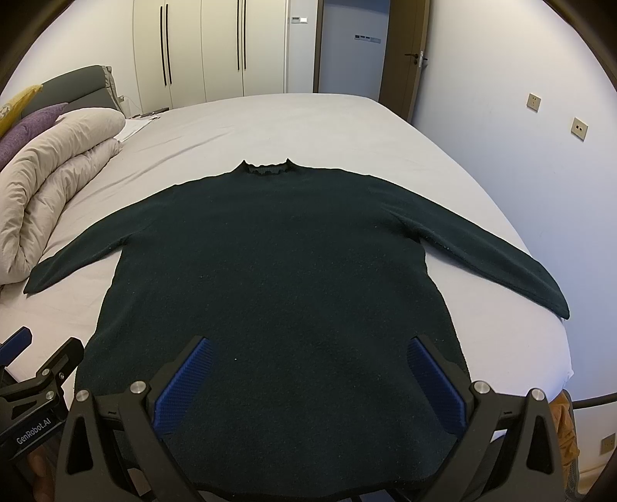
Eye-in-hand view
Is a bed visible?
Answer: Yes.
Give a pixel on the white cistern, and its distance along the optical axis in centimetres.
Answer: Not in this picture.
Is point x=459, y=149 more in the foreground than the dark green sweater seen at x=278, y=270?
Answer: No.
